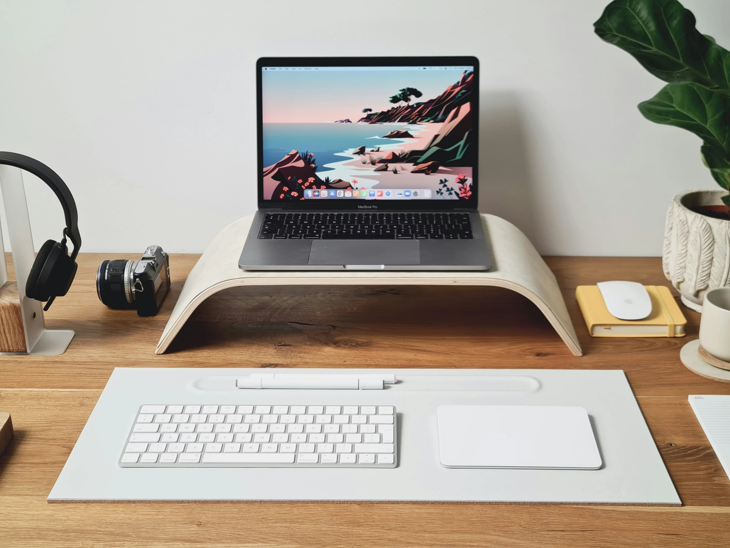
Operator: distance camera the apple magic keyboard seen at (261,438)
a) 7.1 ft
b) 3.3 ft
Robot: b)
Operator: I need to know which is nearer the camera, the white desk mat seen at (416,442) or the laptop keyboard seen at (366,226).
a) the laptop keyboard
b) the white desk mat
Robot: b)
Operator: From where this photo was taken, how far away is the white stylus pen seen at (312,383)?
a) 3.6 ft
b) 1.8 ft
Robot: a)
Operator: What's the camera's distance to the macbook pro laptop seen at (368,167)?
a) 4.2 ft
b) 7.6 ft
c) 2.3 ft
Robot: a)
Operator: I want to know how far the curved plywood laptop stand seen at (502,273) is from the laptop keyboard seen at (366,226).
a) 2.2 ft
b) 1.2 ft
c) 0.6 ft
d) 0.3 ft
Robot: c)
Operator: Which is farther out, the spot at (615,380) or the spot at (538,150)?
a) the spot at (615,380)
b) the spot at (538,150)
Robot: b)
Operator: 2.8 ft — is the curved plywood laptop stand seen at (502,273) closer than that to the camera?
a) Yes
b) No
Robot: b)
